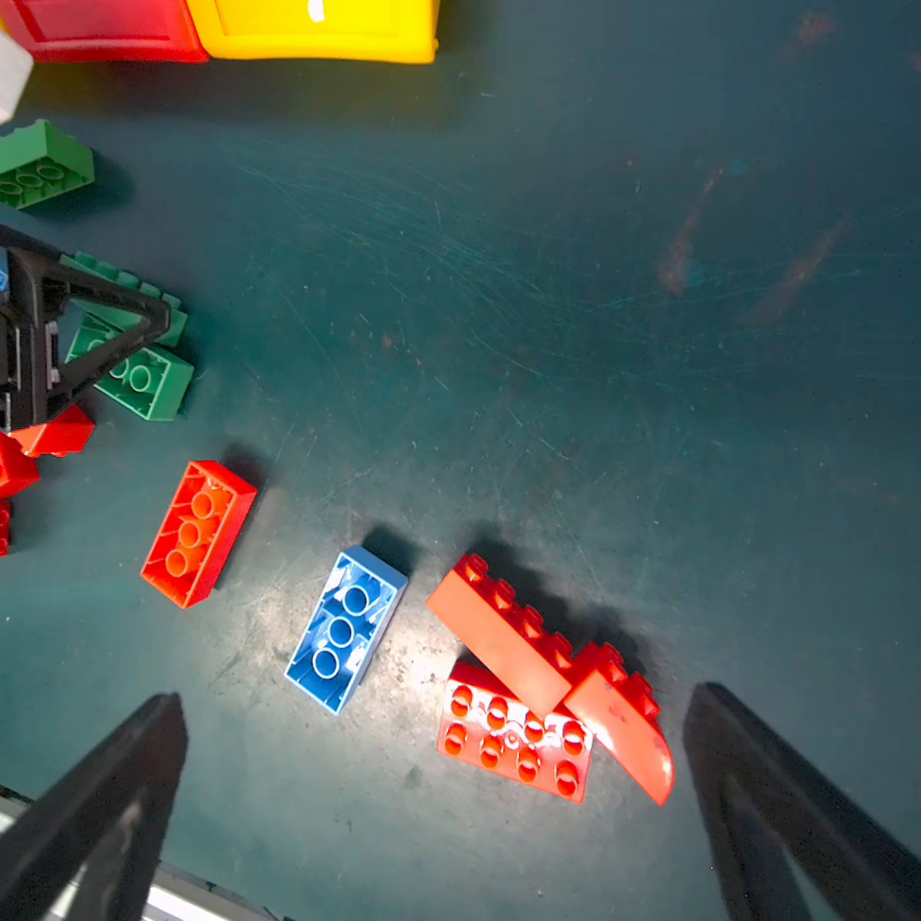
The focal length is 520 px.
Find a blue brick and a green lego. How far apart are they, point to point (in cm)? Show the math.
Blue brick: at (359, 596), depth: about 24.7 cm
Green lego: at (31, 164), depth: about 29.4 cm
Gap across the image: about 28.8 cm
Depth gap = 29.4 - 24.7 = 4.7 cm
Straight-line distance = sqrt(gap across the image^2 + depth gap^2) = sqrt(28.8^2 + 4.7^2) = 29.2 cm
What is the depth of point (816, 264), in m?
0.215
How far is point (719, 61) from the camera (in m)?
0.226
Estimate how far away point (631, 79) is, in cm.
23.5
